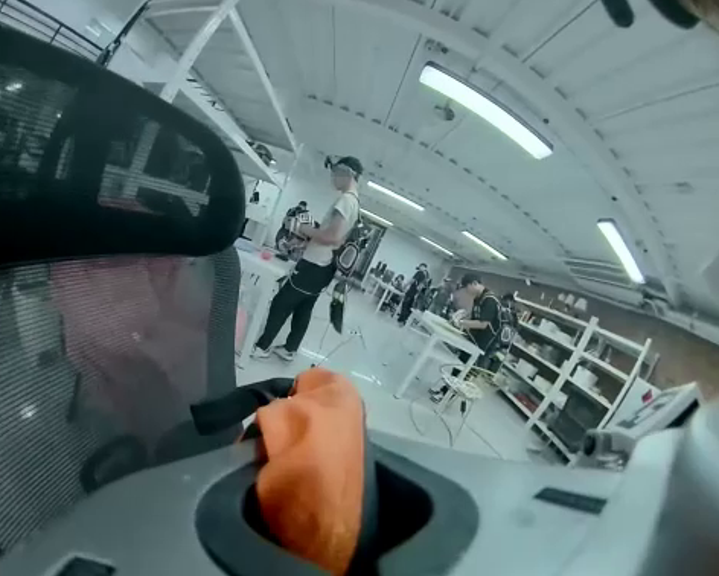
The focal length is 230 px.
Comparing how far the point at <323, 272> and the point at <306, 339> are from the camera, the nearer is the point at <323, 272>.
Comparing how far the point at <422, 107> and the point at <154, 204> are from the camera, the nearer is the point at <154, 204>.
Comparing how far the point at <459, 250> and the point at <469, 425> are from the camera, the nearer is the point at <469, 425>.
